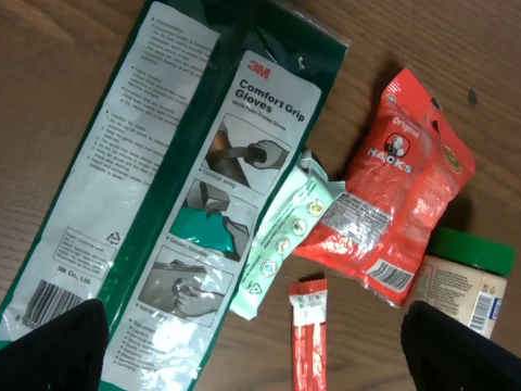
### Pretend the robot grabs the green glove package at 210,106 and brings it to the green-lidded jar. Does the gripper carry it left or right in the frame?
Right.

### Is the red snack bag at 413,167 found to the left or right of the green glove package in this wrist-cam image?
Right.

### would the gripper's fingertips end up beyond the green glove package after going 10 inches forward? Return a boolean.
True

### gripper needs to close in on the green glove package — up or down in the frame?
Up.

